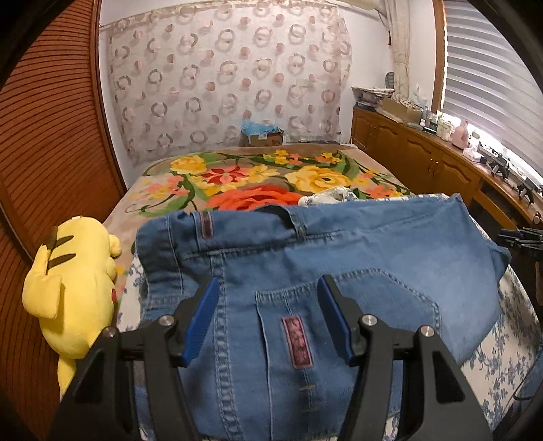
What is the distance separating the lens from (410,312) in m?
0.139

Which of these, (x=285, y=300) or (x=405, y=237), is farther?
(x=405, y=237)

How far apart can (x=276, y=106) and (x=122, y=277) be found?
1.853 m

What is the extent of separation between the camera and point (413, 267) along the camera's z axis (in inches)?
7.84

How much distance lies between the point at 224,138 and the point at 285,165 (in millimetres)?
1007

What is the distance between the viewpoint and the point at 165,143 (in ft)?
5.558

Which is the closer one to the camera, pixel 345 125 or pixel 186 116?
pixel 186 116

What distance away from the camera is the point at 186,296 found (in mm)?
181

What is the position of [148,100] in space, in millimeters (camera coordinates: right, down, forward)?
(-1077, -1114, 1385)

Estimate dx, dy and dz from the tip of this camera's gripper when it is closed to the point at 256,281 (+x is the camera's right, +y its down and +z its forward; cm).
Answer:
(-1.2, 1.9, 6.6)

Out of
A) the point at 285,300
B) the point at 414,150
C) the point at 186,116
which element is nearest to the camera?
the point at 285,300

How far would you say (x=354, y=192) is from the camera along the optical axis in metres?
0.904

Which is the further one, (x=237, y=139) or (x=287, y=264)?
(x=237, y=139)

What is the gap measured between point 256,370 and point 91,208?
0.932 m

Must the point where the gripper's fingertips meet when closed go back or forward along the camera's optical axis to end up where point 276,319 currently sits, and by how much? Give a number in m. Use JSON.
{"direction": "forward", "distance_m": 0.034}

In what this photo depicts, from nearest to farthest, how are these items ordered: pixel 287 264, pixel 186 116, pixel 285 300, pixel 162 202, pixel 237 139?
pixel 285 300 < pixel 287 264 < pixel 162 202 < pixel 186 116 < pixel 237 139

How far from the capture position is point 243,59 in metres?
1.387

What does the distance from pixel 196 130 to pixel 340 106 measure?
4.721ft

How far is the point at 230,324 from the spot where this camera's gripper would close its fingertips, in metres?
0.068

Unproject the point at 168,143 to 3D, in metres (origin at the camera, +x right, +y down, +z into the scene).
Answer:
(-0.951, -0.775, 1.701)

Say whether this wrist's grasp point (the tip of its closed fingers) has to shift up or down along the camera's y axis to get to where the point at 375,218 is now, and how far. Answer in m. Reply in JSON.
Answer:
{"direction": "up", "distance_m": 0.045}

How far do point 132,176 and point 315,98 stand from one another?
6.570ft

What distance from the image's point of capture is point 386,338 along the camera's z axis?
2.39 inches

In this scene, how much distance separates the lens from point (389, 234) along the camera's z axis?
0.251 meters

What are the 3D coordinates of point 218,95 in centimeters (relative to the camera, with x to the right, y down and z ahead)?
(-44.9, -114.7, 155.3)

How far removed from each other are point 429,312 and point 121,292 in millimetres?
610

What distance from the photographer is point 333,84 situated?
1.623 m
